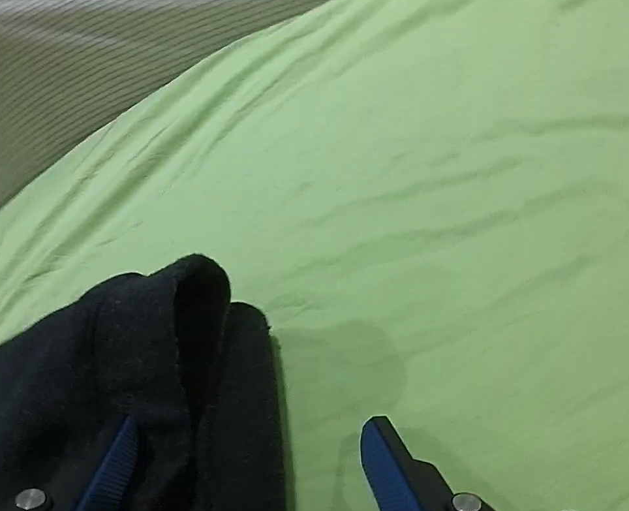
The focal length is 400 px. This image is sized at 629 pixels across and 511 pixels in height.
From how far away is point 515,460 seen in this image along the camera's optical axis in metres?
0.098

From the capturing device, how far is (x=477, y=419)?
0.365 feet

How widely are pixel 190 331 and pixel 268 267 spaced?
0.076 meters

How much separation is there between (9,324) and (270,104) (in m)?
0.324

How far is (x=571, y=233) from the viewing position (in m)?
0.138

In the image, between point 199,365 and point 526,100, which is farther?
point 526,100

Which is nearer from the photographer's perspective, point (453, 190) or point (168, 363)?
point (168, 363)

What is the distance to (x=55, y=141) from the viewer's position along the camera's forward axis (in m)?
0.494

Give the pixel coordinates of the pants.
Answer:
(148, 429)

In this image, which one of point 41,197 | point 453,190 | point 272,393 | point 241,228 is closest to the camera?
point 272,393

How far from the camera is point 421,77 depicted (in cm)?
25.2

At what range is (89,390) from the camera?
4.34 inches

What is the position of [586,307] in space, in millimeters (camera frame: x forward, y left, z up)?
(119, -96, -13)

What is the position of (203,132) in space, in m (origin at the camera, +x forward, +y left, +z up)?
(0.347, 0.095, 0.113)

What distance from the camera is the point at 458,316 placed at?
137mm

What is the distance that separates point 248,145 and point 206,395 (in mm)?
212

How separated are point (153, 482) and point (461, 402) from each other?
96 mm

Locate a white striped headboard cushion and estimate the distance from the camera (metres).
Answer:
(186, 4), 0.419 metres

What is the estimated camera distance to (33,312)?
301mm
